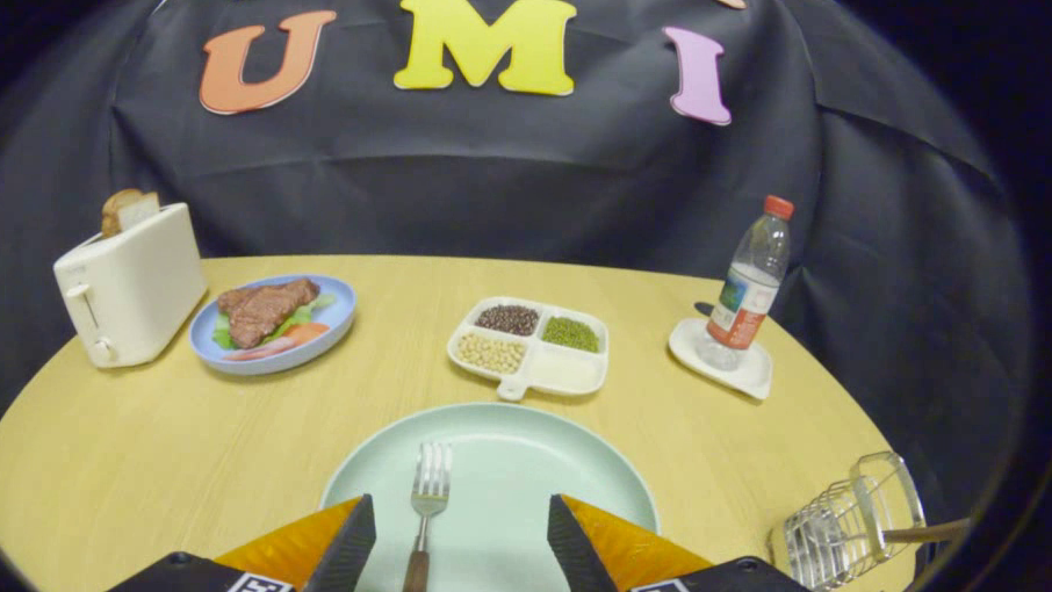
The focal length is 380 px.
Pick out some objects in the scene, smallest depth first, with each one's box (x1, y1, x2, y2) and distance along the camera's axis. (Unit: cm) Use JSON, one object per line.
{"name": "plastic bottle", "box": [697, 196, 794, 370], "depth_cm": 30.4}
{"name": "cooked steak", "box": [218, 279, 319, 349], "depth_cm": 35.4}
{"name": "white divided tray", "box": [447, 296, 608, 402], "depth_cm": 35.7}
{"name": "blue plate", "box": [189, 274, 356, 375], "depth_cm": 39.7}

